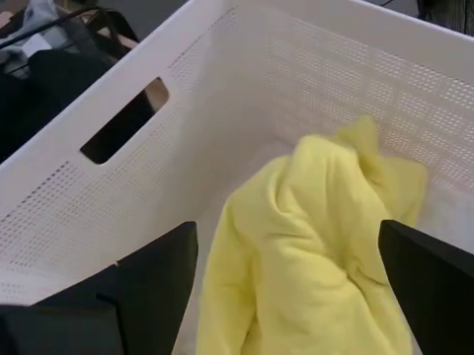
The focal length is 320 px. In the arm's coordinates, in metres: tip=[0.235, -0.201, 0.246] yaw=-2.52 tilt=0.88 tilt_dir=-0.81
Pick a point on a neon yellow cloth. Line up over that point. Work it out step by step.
Neon yellow cloth: at (302, 246)
Spot straight below the gripper: (310, 287)
Gap right in the image: about -0.003 m
Gap up in the image: about 0.025 m
Image right, in the arm's axes = (cos(yaw), sin(yaw)) = (cos(-2.52), sin(-2.52)) = (-0.813, -0.582)
Image up, in the arm's axes = (-sin(yaw), cos(yaw)) = (0.582, -0.813)
Move = gap right * image right + gap up * image up = -0.003 * (-0.813, -0.582) + 0.025 * (0.582, -0.813) = (0.017, -0.019) m
Goal = tip + move = (0.235, -0.201) + (0.017, -0.019) = (0.252, -0.220) m
Distance to move = sqrt(0.017^2 + (-0.019)^2) = 0.025 m
Lined up before the move (within 0.02 m)? 0.025 >= 0.02, so no
